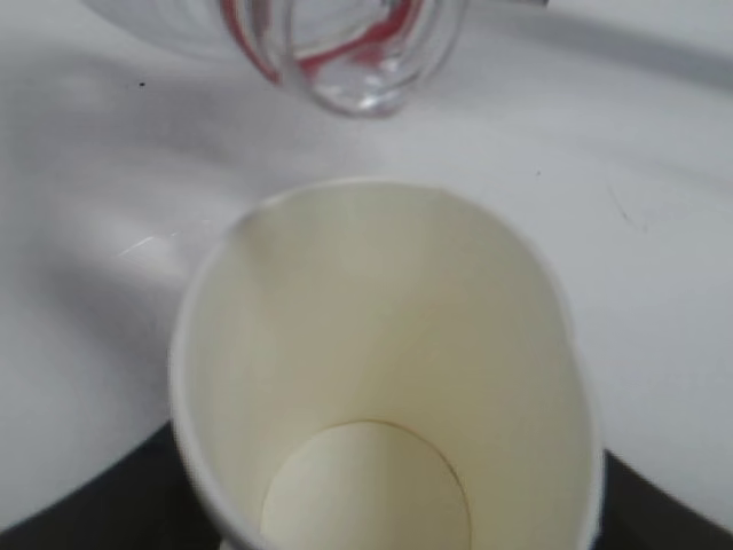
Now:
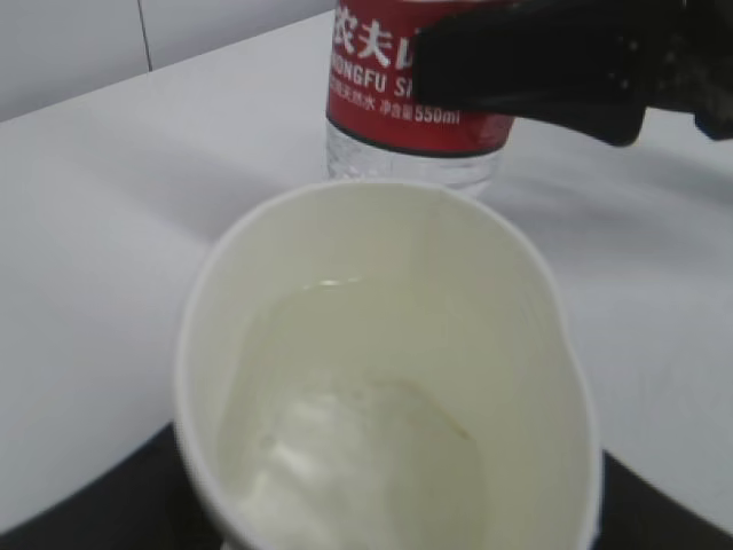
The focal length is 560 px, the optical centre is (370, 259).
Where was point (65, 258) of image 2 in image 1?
out of view
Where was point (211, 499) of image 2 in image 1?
on the gripper
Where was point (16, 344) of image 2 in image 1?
out of view
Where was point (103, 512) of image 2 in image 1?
on the gripper
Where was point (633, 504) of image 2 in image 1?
on the gripper
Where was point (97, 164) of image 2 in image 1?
out of view
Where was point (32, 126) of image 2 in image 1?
out of view
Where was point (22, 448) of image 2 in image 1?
out of view
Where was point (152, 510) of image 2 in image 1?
on the gripper
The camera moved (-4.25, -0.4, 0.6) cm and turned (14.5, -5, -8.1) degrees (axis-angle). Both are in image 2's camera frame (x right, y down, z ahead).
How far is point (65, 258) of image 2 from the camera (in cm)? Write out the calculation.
In image 1: out of view, so can't triangulate
Depth ≈ 24.0 cm
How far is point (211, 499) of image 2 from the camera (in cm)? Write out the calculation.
In image 1: it moves with the camera, so can't triangulate
Depth ≈ 7.8 cm
